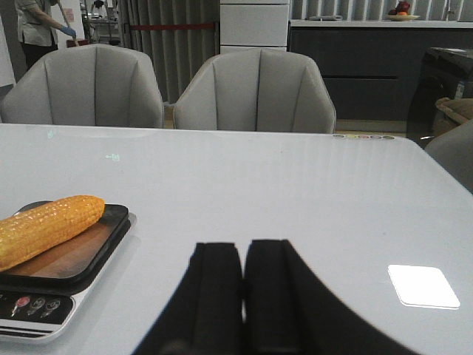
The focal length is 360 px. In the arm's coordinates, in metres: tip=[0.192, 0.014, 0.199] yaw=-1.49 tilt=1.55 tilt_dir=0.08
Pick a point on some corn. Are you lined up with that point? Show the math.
Corn: pixel (33, 231)
Spot straight below the gripper: (243, 268)
Offset right in the image ≈ -0.204 m
Offset up in the image ≈ 0.212 m
Image right, in the arm's axes = (cos(yaw), sin(yaw)) = (cos(-1.49), sin(-1.49)) = (0.081, -0.997)
Image up, in the arm's axes = (-sin(yaw), cos(yaw)) = (0.997, 0.081)
Move = offset right × image right + offset up × image up = -0.204 × (0.081, -0.997) + 0.212 × (0.997, 0.081) = (0.195, 0.221) m
Goal = tip + move = (0.192, 0.014) + (0.195, 0.221) = (0.387, 0.235) m
Distance to move = √(0.195² + 0.221²) = 0.295 m
Lined up (within 0.02 m)? 0.295 ≥ 0.02, so no
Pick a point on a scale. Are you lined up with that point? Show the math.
Scale: pixel (43, 291)
Spot straight below the gripper: (243, 268)
Offset right in the image ≈ -0.186 m
Offset up in the image ≈ 0.177 m, after correcting for the viewing angle (in raw pixels, the point is below the landing spot)
Image right, in the arm's axes = (cos(yaw), sin(yaw)) = (cos(-1.49), sin(-1.49)) = (0.081, -0.997)
Image up, in the arm's axes = (-sin(yaw), cos(yaw)) = (0.997, 0.081)
Move = offset right × image right + offset up × image up = -0.186 × (0.081, -0.997) + 0.177 × (0.997, 0.081) = (0.161, 0.200) m
Goal = tip + move = (0.192, 0.014) + (0.161, 0.200) = (0.353, 0.214) m
Distance to move = √(0.161² + 0.200²) = 0.257 m
Lined up (within 0.02 m)? 0.257 ≥ 0.02, so no
